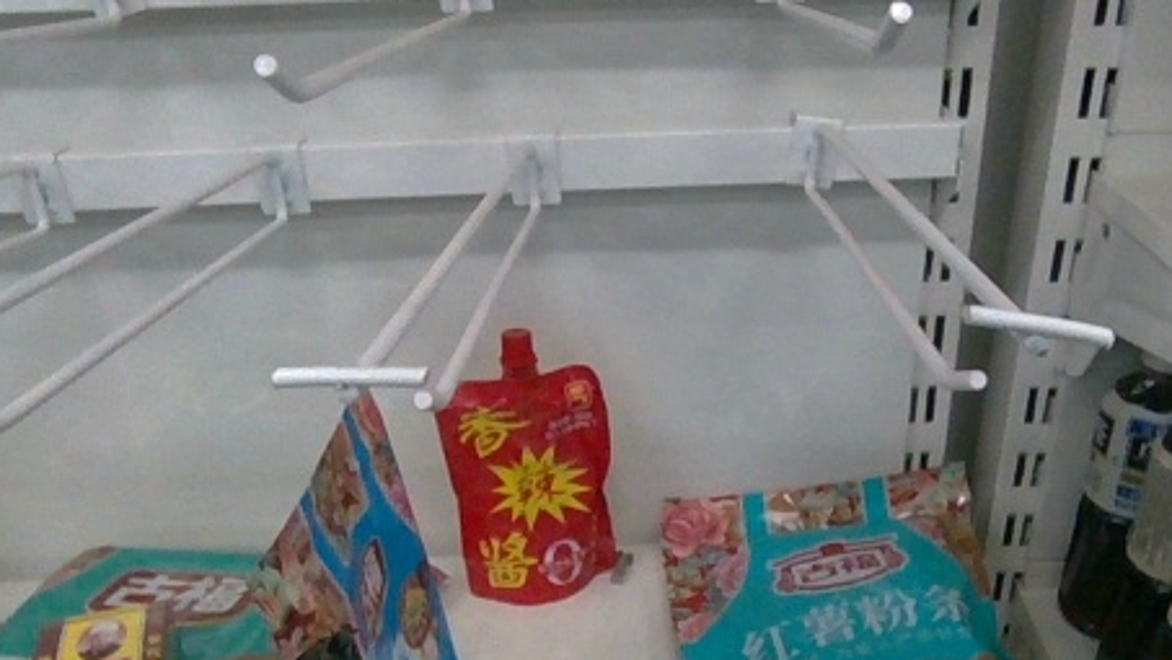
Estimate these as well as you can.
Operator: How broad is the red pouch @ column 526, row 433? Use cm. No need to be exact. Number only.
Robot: 9
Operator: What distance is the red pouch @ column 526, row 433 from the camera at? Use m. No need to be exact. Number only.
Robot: 0.60
